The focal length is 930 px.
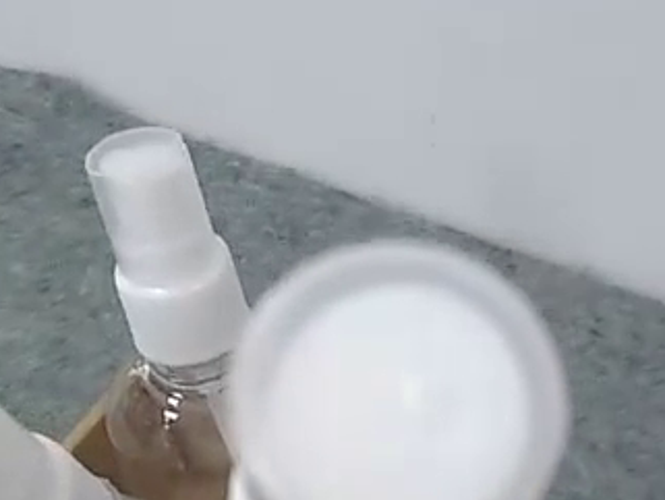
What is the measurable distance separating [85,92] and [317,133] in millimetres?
110

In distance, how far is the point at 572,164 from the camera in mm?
334

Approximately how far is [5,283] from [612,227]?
221 millimetres

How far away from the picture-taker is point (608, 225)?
1.127 ft

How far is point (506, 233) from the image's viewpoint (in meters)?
0.37

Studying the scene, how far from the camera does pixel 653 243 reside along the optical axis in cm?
33.8

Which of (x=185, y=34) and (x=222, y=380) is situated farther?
(x=185, y=34)

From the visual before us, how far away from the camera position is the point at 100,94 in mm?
421

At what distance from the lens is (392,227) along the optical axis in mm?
374

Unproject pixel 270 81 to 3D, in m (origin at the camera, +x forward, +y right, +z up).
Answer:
(0.374, -0.023, 0.064)

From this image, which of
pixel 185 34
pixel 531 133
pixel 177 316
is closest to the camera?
pixel 177 316

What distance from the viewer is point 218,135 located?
16.01 inches

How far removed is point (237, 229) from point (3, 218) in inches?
3.40

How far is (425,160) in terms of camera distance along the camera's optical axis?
1.194 feet

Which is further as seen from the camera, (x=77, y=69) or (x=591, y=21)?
(x=77, y=69)

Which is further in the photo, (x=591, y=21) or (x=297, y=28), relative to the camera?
(x=297, y=28)

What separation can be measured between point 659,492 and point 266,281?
0.16 m

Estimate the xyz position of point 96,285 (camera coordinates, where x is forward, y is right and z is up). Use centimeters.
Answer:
(34.9, -8.5, -1.3)

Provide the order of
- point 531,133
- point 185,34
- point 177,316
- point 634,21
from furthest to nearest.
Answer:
point 185,34
point 531,133
point 634,21
point 177,316

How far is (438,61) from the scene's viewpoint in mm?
333

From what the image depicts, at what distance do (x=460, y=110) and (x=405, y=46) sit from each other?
3.0 cm

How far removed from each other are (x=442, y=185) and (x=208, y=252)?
202mm

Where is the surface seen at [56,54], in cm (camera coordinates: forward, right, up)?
(41.8, -11.5, 8.1)
